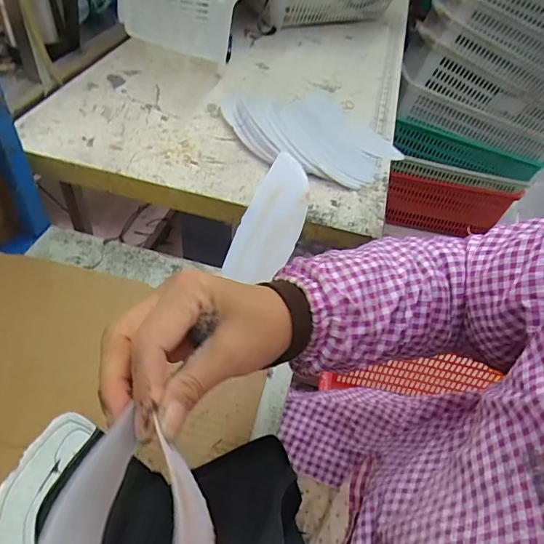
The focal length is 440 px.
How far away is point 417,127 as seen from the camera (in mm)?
1396

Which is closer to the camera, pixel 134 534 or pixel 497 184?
pixel 134 534

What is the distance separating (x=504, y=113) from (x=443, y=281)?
46.24 inches

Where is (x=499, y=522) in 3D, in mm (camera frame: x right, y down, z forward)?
(122, 134, 236)

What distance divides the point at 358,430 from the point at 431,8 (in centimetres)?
136.5

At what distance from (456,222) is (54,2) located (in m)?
1.389

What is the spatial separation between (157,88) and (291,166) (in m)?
0.317

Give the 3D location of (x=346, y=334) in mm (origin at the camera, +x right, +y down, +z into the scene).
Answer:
(50, 42, 297)

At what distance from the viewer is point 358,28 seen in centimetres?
105.9

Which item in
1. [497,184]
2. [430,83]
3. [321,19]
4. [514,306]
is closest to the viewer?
[514,306]

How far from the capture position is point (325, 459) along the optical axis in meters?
0.474

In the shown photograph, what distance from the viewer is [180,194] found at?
57.0 cm

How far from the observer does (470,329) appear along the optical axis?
0.361m

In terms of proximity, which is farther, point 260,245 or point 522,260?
point 260,245

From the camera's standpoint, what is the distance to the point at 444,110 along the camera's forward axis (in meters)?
1.333

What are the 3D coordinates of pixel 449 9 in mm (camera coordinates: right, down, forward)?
(515, -765, 1281)

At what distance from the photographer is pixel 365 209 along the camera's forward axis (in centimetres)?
57.5

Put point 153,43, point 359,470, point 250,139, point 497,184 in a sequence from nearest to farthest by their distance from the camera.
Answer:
point 359,470, point 250,139, point 153,43, point 497,184

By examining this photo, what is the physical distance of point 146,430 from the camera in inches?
8.31

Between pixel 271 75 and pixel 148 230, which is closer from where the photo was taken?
pixel 271 75

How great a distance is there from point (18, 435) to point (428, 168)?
140.2 cm

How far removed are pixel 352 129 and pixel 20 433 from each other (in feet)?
1.986

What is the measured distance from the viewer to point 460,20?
119.0 cm
